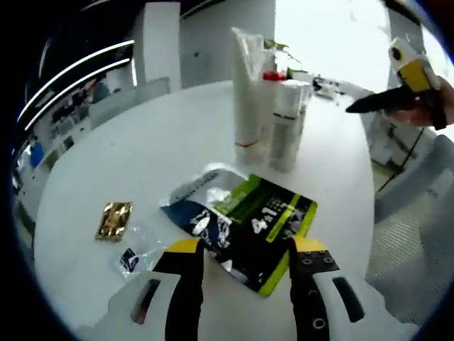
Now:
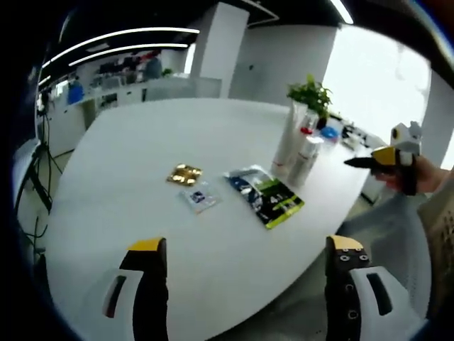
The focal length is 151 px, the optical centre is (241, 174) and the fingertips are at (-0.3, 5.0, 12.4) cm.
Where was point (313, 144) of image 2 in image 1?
[297, 90]
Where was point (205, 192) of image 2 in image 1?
[138, 247]
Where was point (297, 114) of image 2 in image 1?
[250, 53]
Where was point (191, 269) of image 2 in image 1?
out of view
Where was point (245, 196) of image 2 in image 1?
[203, 237]
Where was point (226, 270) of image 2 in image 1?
out of view
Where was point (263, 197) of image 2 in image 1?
[235, 228]
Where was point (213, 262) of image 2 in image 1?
out of view
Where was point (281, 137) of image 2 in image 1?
[235, 98]
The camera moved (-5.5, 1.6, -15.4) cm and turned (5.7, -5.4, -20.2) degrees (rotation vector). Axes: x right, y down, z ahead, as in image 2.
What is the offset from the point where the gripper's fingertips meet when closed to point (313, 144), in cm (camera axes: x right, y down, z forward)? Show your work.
Match in image 1: (297, 90)
Lens distortion: significant, but it mostly cancels in the depth
With the camera's turn undone = (297, 90) rotated by (-5.7, 5.4, 20.2) degrees = (334, 132)
Disparity in x = 334 - 313 = 21 px
Pixels from centre = 334 - 241 = 93 px
Depth = (focal length * move right - pixels from centre * move ahead) / disparity = (151 * (-5.5) - 93 * (-15.4)) / 21 = (-830.5 - (-1432.2)) / 21 = 601.7 / 21 = 28.7 cm
Right of the camera ~ 15.3 cm
Down from the camera ~ -6.3 cm
From the fingertips = (right, down, depth) - fingertips = (15.3, -6.3, 28.7) - (-0.3, 5.0, 12.4) = (15.6, -11.3, 16.3) cm
Would the fingertips close on that exact spot? no
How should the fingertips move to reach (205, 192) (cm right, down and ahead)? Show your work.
Match in image 1: (138, 247)
Lens distortion: too large to triangulate
Depth by eye ~ 27.9 cm
Right of the camera = (x - centre x) * depth / focal length = (205 - 241) * 27.9 / 151 = -6.7 cm
Down from the camera = (y - centre y) * depth / focal length = (192 - 174) * 27.9 / 151 = 3.3 cm
From the fingertips = (right, down, depth) - fingertips = (-6.7, 3.3, 27.9) - (-0.3, 5.0, 12.4) = (-6.4, -1.7, 15.5) cm
Would the fingertips close on that exact spot? no
